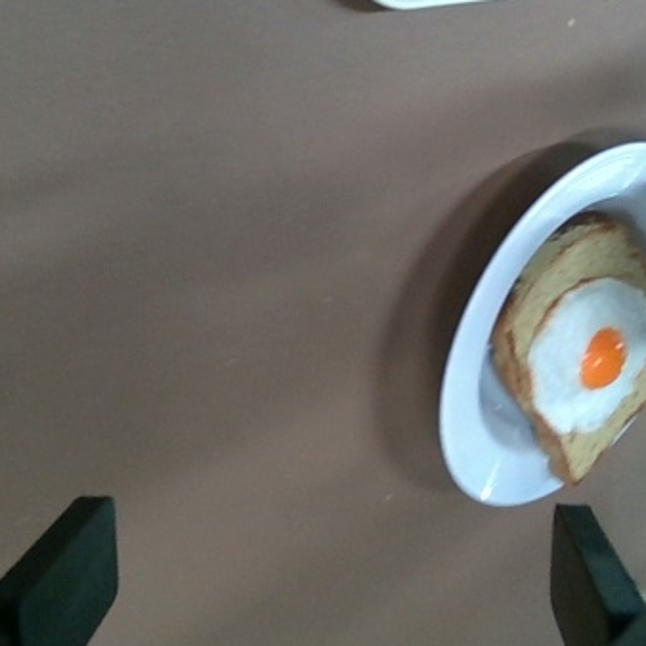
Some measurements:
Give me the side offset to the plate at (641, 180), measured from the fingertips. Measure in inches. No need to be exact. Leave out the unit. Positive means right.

+6

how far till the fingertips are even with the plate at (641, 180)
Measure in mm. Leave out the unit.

236

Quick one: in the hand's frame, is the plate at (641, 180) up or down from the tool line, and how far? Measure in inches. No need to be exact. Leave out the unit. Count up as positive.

+3

